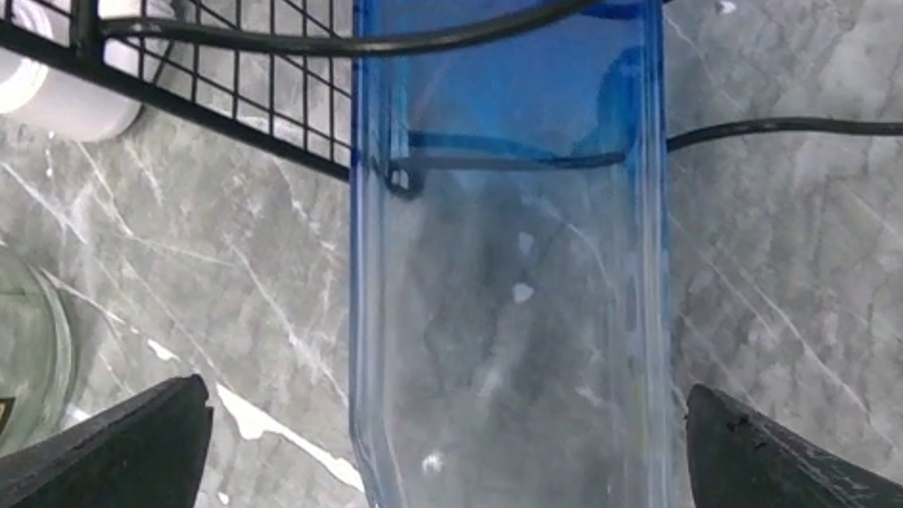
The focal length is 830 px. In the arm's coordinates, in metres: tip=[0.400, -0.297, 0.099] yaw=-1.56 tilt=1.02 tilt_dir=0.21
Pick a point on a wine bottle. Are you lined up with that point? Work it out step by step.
Wine bottle: pixel (512, 321)
Where the gripper would land, going straight down: (446, 403)
Gap right in the picture: about 0.011 m
Gap up in the picture: about 0.016 m
Picture right, in the arm's axes = (cos(yaw), sin(yaw)) = (cos(-1.56), sin(-1.56)) = (0.011, -1.000)
Picture up, in the arm's axes = (-sin(yaw), cos(yaw)) = (1.000, 0.011)
Move = gap right * picture right + gap up * picture up = 0.011 * (0.011, -1.000) + 0.016 * (1.000, 0.011) = (0.016, -0.011) m
Goal = tip + move = (0.400, -0.297) + (0.016, -0.011) = (0.416, -0.308) m
Length of the move = sqrt(0.016^2 + (-0.011)^2) = 0.019 m
Lined up (within 0.02 m)? 0.019 < 0.02, so yes
